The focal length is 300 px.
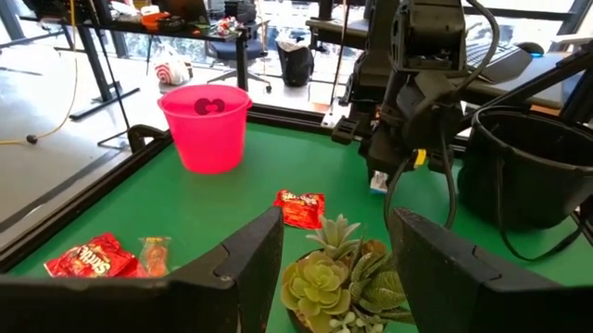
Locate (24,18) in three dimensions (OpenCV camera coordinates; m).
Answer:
(-1.901, -1.050, 2.060)

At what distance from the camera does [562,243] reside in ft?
1.369

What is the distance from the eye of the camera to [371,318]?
0.247 meters

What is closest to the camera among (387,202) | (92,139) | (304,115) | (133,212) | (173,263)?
(173,263)

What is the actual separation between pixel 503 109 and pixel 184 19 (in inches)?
80.59

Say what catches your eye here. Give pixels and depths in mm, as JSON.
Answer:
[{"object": "green succulent sprig", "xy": [338, 272], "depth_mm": 277}]

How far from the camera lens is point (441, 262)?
0.068 m

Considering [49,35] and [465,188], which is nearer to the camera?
[465,188]

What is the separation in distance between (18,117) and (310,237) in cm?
314.9

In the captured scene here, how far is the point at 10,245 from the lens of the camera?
358mm

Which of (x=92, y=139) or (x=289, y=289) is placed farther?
(x=92, y=139)

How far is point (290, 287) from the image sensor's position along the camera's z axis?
266mm

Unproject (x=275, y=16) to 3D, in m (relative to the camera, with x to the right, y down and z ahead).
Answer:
(-0.254, -1.651, 3.206)

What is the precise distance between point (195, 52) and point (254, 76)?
0.768 metres

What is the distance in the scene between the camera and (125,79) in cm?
318.8

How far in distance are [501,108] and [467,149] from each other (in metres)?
0.117

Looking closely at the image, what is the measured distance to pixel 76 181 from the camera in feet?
5.934

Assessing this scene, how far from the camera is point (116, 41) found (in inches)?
136.59
